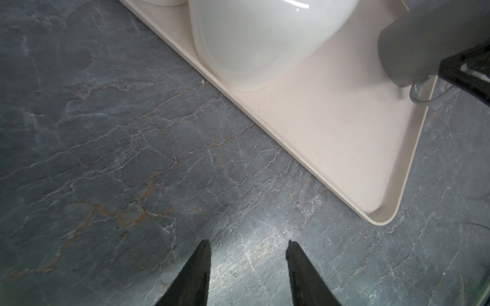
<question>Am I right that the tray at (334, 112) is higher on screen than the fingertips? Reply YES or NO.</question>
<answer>YES.</answer>
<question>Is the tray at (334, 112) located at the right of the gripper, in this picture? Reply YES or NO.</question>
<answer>YES</answer>
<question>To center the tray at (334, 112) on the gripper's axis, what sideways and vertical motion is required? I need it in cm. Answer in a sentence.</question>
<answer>To center the tray at (334, 112) on the tool axis, the gripper moves 9.1 cm to the right and 4.1 cm up.</answer>
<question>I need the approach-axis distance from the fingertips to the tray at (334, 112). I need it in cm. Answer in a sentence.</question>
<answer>Along the tool axis, the tray at (334, 112) sits beyond the tool tip by 11.7 cm.</answer>
